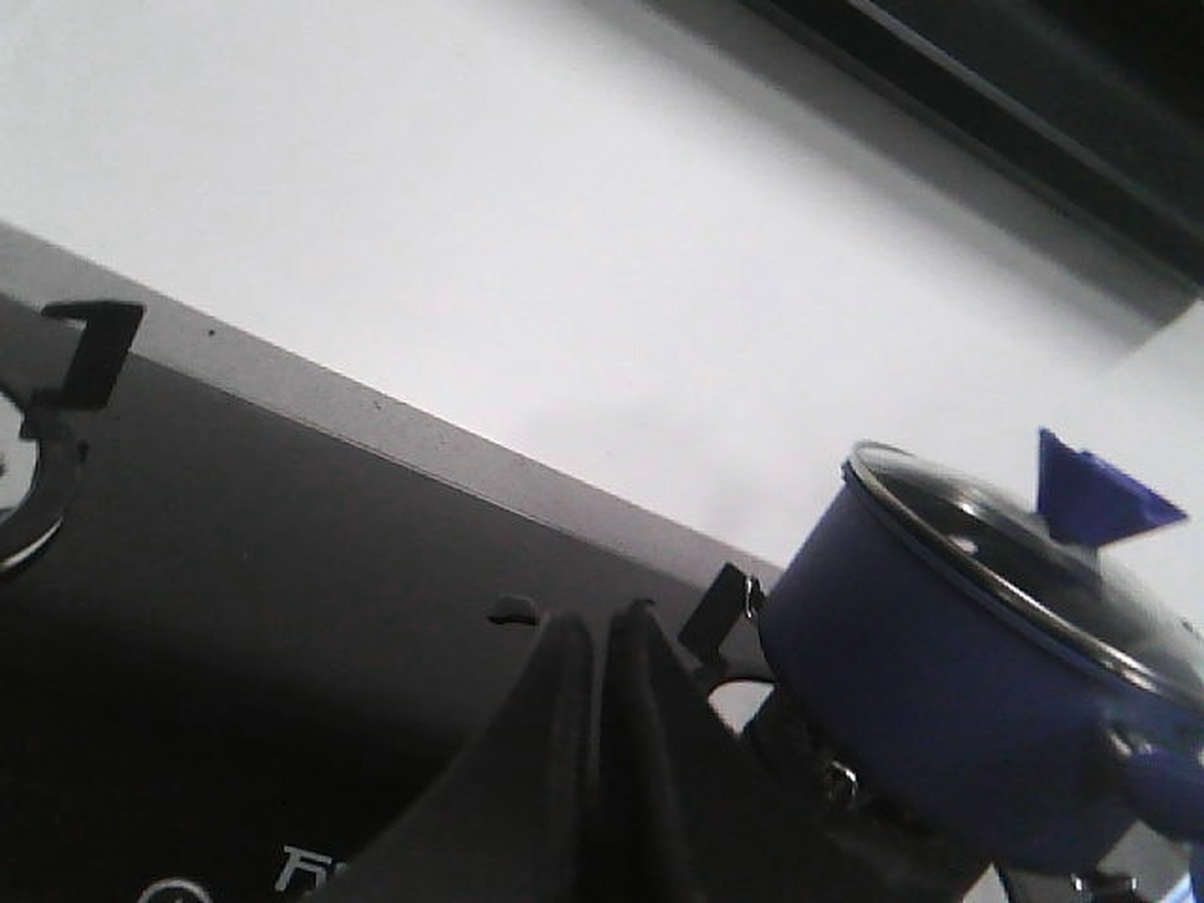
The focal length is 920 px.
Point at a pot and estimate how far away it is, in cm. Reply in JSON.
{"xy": [998, 681], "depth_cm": 29.9}
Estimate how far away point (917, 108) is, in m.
0.504
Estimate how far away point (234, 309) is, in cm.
56.0
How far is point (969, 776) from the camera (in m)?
0.309
